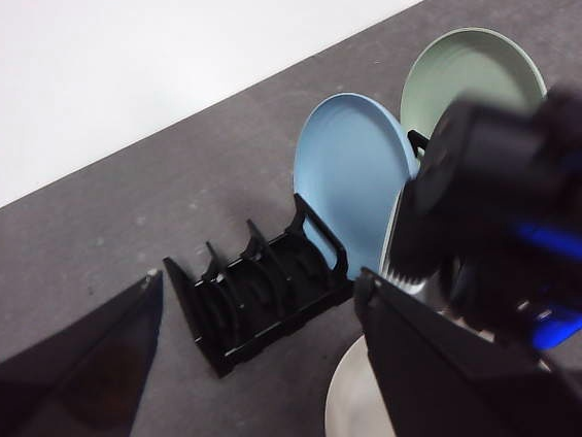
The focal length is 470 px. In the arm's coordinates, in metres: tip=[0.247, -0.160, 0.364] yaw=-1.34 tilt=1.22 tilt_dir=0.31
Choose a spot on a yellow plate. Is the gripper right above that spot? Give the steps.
Yellow plate: at (345, 406)
Spot straight below the gripper: below the image
Offset right in the image ≈ 0.001 m
Offset up in the image ≈ 0.116 m
Image right, in the arm's axes = (cos(yaw), sin(yaw)) = (cos(-1.34), sin(-1.34)) = (0.229, -0.973)
Image up, in the arm's axes = (-sin(yaw), cos(yaw)) = (0.973, 0.229)
Move = offset right × image right + offset up × image up = 0.001 × (0.229, -0.973) + 0.116 × (0.973, 0.229) = (0.113, 0.026) m
New position = tip + move = (0.247, -0.160) + (0.113, 0.026) = (0.360, -0.134) m
Distance to move = √(0.113² + 0.026²) = 0.116 m
Lined up (within 0.02 m)? 0.116 ≥ 0.02, so no
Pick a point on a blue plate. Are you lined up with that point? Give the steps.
Blue plate: at (349, 179)
Spot straight below the gripper: below the image
Offset right in the image ≈ 0.047 m
Offset up in the image ≈ 0.328 m
Image right, in the arm's axes = (cos(yaw), sin(yaw)) = (cos(-1.34), sin(-1.34)) = (0.229, -0.973)
Image up, in the arm's axes = (-sin(yaw), cos(yaw)) = (0.973, 0.229)
Move = offset right × image right + offset up × image up = 0.047 × (0.229, -0.973) + 0.328 × (0.973, 0.229) = (0.330, 0.029) m
New position = tip + move = (0.247, -0.160) + (0.330, 0.029) = (0.577, -0.131) m
Distance to move = √(0.330² + 0.029²) = 0.331 m
Lined up (within 0.02 m)? 0.331 ≥ 0.02, so no
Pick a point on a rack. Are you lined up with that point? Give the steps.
Rack: at (259, 288)
Spot straight below the gripper: below the image
Offset right in the image ≈ -0.079 m
Offset up in the image ≈ 0.256 m
Image right, in the arm's axes = (cos(yaw), sin(yaw)) = (cos(-1.34), sin(-1.34)) = (0.229, -0.973)
Image up, in the arm's axes = (-sin(yaw), cos(yaw)) = (0.973, 0.229)
Move = offset right × image right + offset up × image up = -0.079 × (0.229, -0.973) + 0.256 × (0.973, 0.229) = (0.231, 0.135) m
New position = tip + move = (0.247, -0.160) + (0.231, 0.135) = (0.478, -0.025) m
Distance to move = √(0.231² + 0.135²) = 0.268 m
Lined up (within 0.02 m)? 0.268 ≥ 0.02, so no
